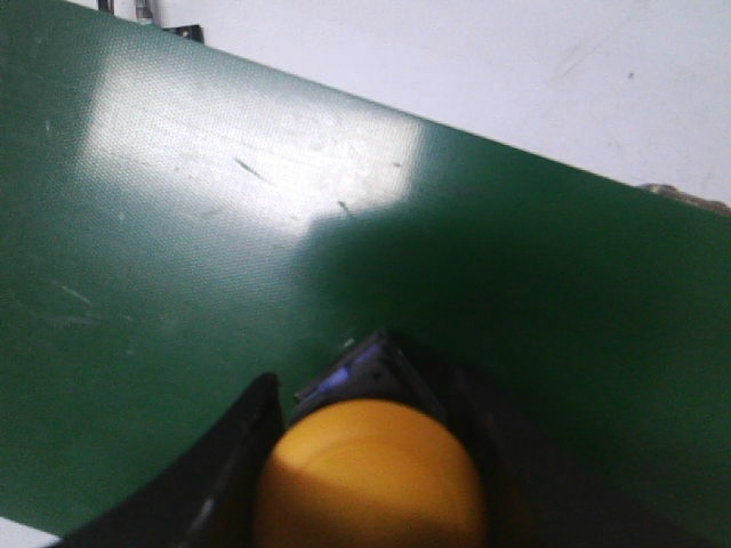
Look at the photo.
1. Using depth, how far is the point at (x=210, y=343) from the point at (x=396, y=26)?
15.0cm
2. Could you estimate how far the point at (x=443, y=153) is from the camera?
16.2cm
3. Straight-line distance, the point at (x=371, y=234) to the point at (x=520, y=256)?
4.3cm
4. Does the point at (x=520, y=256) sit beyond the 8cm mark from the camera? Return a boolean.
True
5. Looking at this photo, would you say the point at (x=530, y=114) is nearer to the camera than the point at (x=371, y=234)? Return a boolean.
False
